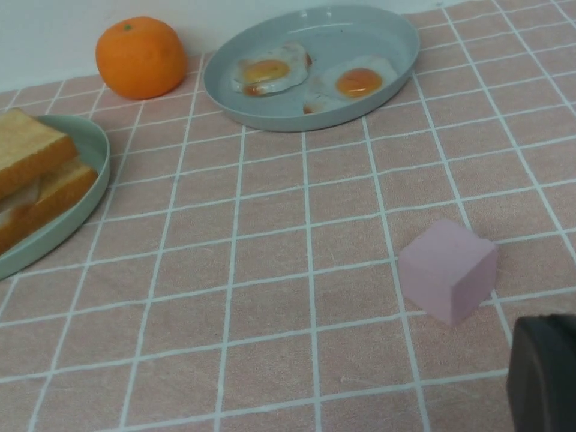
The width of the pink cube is 48 millimetres.
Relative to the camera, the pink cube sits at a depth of 258 millimetres.
